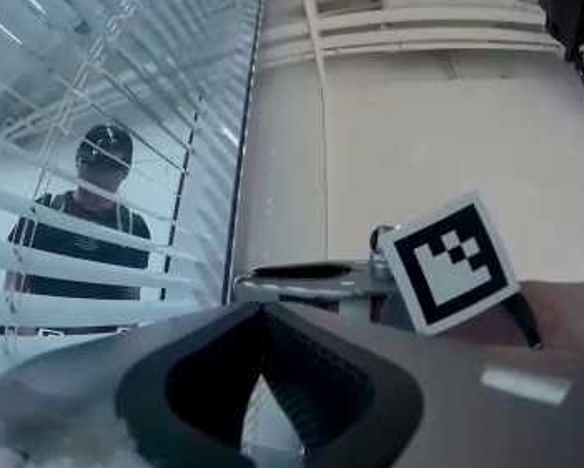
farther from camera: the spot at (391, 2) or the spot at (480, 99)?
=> the spot at (480, 99)
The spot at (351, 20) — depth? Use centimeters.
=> 126 cm
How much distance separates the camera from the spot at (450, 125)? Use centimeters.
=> 157 cm
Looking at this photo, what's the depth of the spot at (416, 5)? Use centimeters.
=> 119 cm
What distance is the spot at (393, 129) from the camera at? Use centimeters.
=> 162 cm
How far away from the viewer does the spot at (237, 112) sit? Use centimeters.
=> 24 cm
